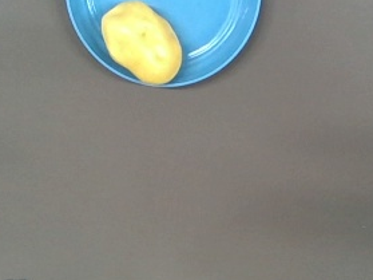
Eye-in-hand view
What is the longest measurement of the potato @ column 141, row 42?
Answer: 8.9 cm
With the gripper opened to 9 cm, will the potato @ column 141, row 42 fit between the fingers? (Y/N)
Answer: Y
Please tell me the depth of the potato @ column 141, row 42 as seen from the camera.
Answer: 50.6 cm
